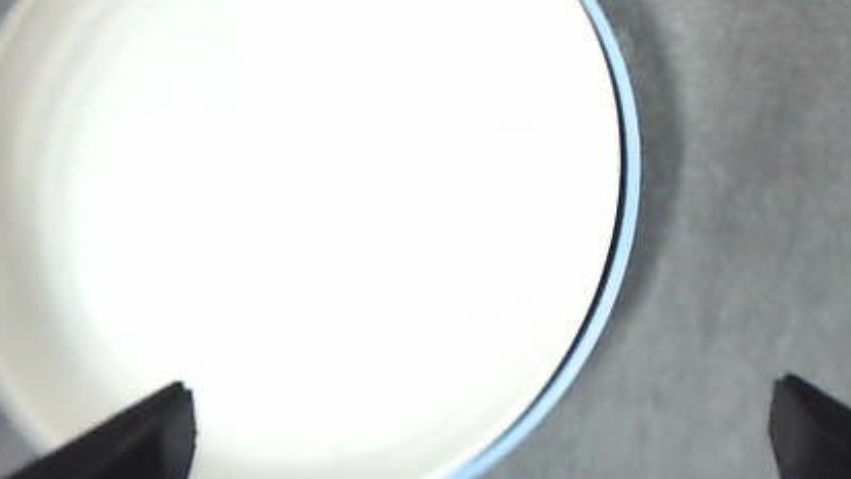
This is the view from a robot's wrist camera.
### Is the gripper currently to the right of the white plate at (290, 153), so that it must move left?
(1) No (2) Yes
2

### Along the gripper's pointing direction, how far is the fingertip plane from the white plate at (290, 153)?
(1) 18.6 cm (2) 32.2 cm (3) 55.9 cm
1

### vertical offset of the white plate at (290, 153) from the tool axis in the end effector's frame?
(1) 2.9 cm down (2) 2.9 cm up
1

